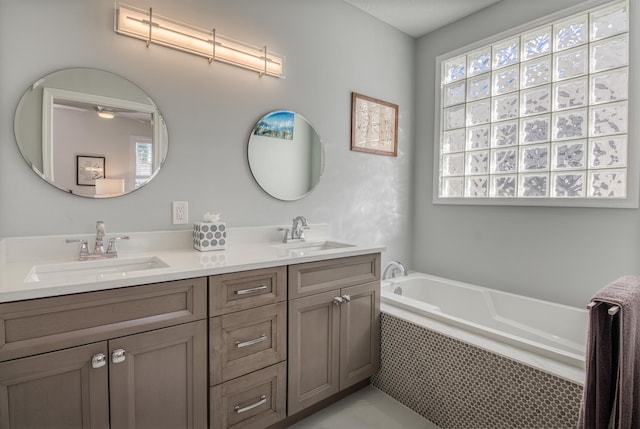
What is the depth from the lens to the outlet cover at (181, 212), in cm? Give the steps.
Edges: (180, 200), (180, 224)
True size parallel to the image plane ≈ 12.9 cm
Apparent size = 224 − 200 = 24 px
Focal length ≈ 330 px
Depth = focal length × true size ÷ apparent size = 330 × 12.9 ÷ 24 = 177.4 cm
